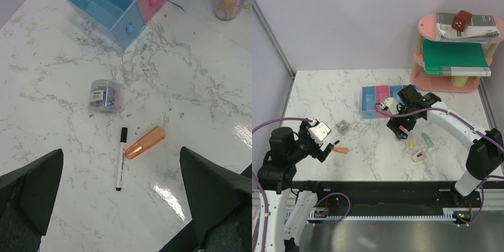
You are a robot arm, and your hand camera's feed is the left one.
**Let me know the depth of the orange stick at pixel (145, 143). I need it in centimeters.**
Around 38.5 cm.

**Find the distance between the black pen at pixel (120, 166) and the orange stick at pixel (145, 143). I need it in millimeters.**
Around 66 mm.

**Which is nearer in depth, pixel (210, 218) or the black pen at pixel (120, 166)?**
Pixel (210, 218).

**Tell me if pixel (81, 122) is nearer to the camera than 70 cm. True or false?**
True.

